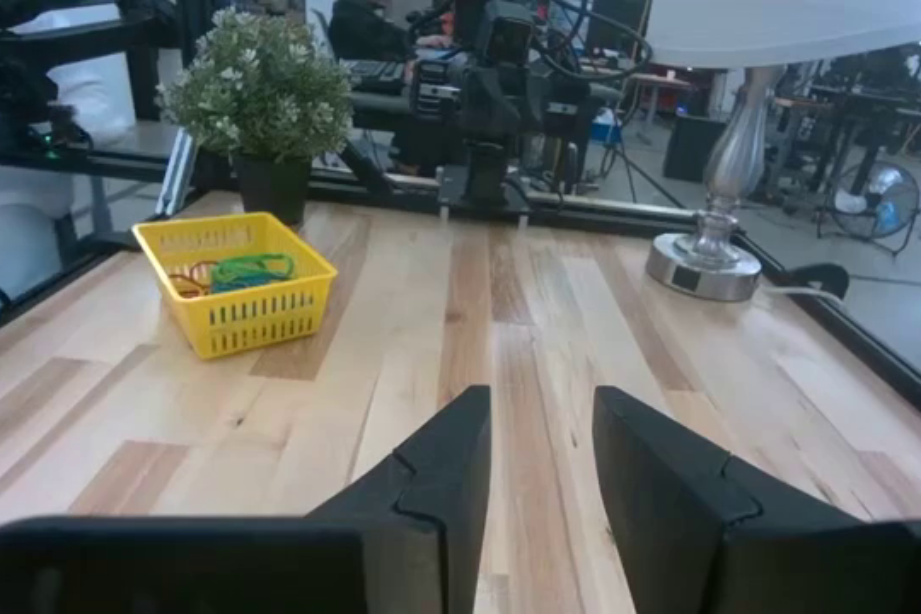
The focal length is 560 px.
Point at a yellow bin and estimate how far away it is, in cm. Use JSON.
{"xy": [248, 318], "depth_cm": 39.2}
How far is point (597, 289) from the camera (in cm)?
60.1
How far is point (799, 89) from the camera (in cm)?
393.9
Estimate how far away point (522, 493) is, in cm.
32.2
